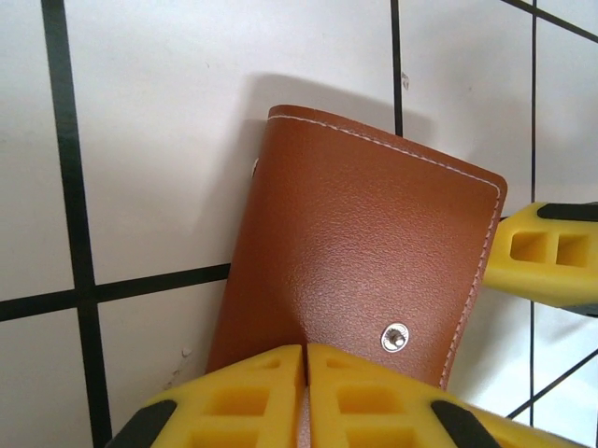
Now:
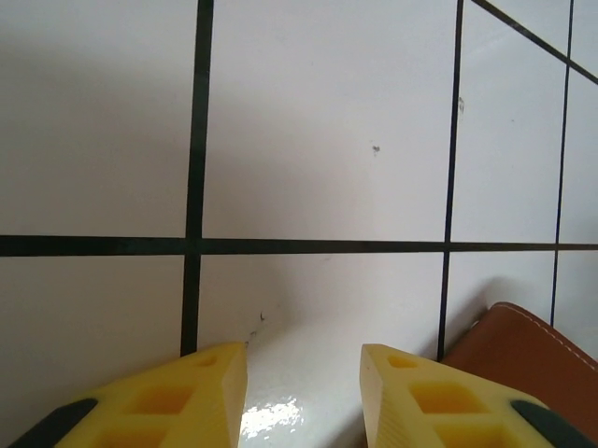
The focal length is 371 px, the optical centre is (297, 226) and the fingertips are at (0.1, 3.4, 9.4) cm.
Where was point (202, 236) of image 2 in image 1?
[95, 283]
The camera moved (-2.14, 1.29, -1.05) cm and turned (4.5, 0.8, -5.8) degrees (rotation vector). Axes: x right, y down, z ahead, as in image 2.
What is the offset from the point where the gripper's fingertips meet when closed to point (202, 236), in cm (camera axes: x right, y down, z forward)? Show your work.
Same point in image 1: (95, 283)
Lens distortion: small
Without the rotation = (95, 283) rotated by (-4.5, -0.8, 5.8) degrees = (79, 292)
Parallax in x = 79 - 202 = -123 px
Pixels from centre = 79 - 297 = -218 px
Depth = (focal length × move right - pixels from centre × move ahead) / parallax = (371 × (-2.14) - (-218) × (-1.05)) / (-123) = (-793.94 - 228.9) / (-123) = -1022.84 / (-123) = 8.3 cm
Right of the camera = (x - centre x) × depth / focal length = (202 - 297) × 8.3 / 371 = -2.1 cm
Down from the camera = (y - centre y) × depth / focal length = (236 - 226) × 8.3 / 371 = 0.2 cm
Offset = (right, down, depth) - fingertips = (-2.1, 0.2, 8.3) - (0.1, 3.4, 9.4) = (-2.2, -3.2, -1.1) cm
Would closing now pinch that exact spot? no
